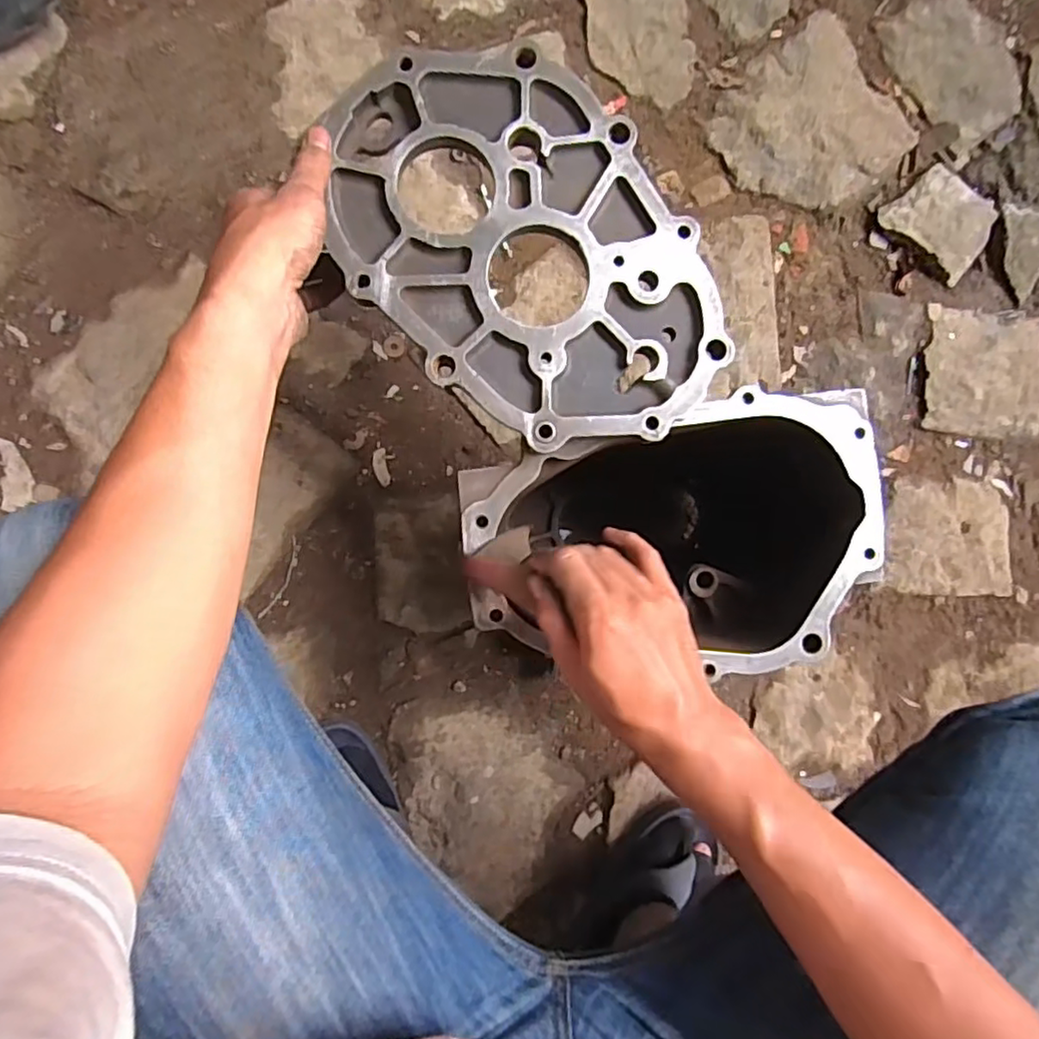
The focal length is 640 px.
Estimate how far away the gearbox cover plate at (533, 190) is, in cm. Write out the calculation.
Edge pixels: (363, 75), (682, 417)
True size ≈ 28.4 cm
Size in pixels = √((682 - 363)² + (417 - 75)²) = 468 px
Depth = focal length × true size / size in pixels = 640 × 28.4 / 468 = 38.8 cm
